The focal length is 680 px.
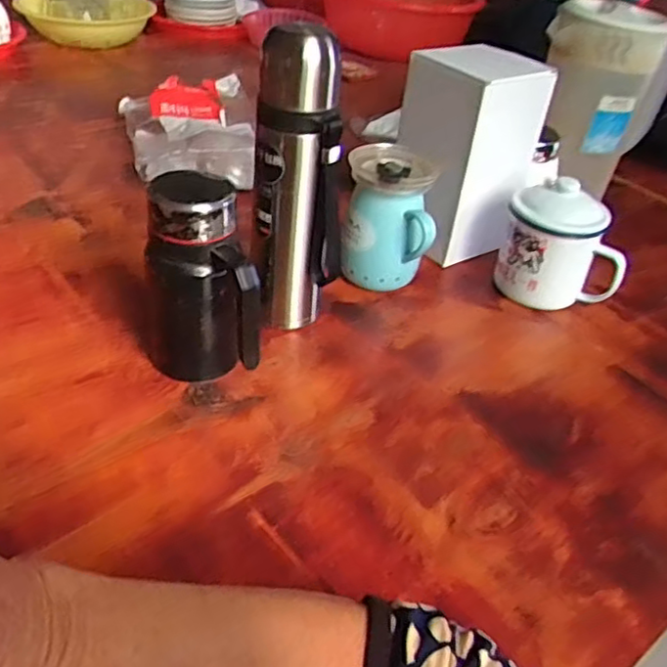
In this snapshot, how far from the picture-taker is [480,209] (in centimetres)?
71.3

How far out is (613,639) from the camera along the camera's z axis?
41.3 centimetres

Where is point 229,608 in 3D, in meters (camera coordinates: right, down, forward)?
(-0.040, 0.106, 0.261)

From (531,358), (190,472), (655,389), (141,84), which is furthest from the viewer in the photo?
(141,84)

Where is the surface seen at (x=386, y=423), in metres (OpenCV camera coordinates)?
(0.042, 0.071, 0.527)

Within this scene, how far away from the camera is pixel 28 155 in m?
0.833

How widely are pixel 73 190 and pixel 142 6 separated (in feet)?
2.347

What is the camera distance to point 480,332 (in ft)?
2.211

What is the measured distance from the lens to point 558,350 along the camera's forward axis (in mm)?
663

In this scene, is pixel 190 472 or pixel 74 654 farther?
pixel 190 472

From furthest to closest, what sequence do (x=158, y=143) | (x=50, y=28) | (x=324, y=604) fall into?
1. (x=50, y=28)
2. (x=158, y=143)
3. (x=324, y=604)

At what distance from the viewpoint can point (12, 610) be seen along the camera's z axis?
19.8cm

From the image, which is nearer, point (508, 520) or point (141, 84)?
point (508, 520)

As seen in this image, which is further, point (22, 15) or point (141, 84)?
point (22, 15)

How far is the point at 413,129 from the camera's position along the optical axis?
0.703 m

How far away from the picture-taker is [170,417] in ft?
1.683

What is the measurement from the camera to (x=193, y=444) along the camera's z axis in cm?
49.1

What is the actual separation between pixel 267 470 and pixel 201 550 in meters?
0.077

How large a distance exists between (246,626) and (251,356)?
268 millimetres

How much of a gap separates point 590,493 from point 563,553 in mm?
70

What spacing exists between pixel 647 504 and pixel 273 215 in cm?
36.1

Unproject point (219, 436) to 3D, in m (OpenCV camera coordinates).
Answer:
(-0.084, 0.076, 0.499)

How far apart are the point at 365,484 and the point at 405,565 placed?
0.067 meters
